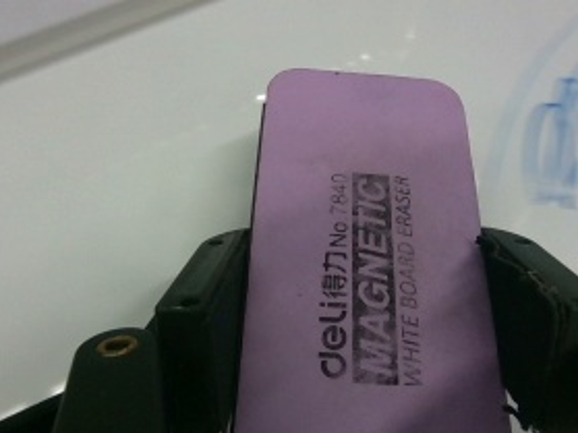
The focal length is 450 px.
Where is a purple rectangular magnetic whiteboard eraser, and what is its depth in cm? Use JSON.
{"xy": [371, 419], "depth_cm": 7.5}
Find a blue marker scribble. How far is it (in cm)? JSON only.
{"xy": [566, 141], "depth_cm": 14.5}
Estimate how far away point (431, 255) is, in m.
0.087
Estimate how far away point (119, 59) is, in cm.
16.1
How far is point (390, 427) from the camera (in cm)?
7.4
